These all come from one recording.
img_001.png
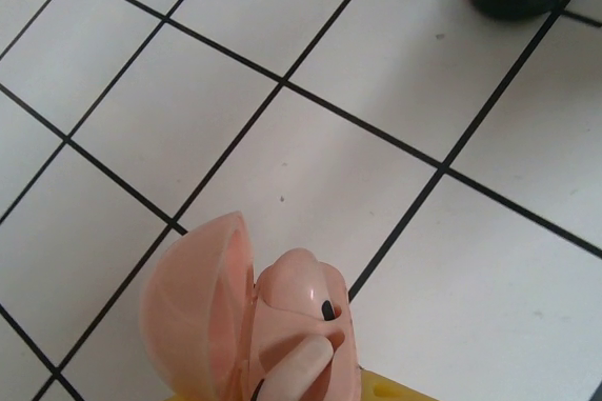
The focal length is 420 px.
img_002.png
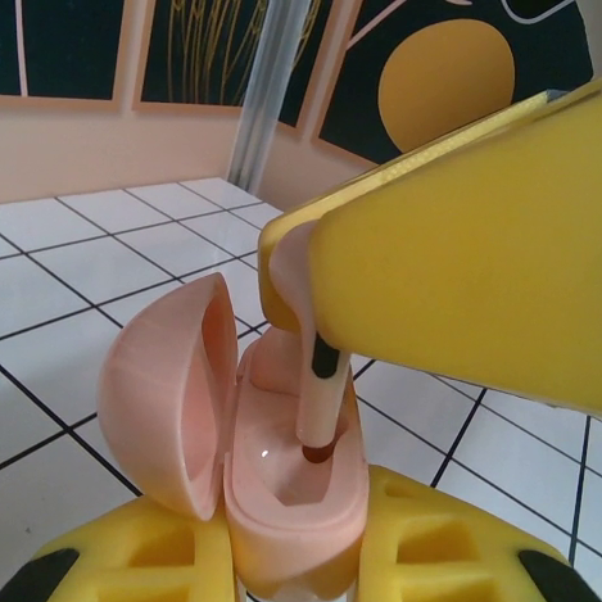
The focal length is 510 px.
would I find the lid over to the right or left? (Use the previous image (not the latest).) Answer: left
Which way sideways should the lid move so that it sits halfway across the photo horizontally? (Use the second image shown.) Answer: right
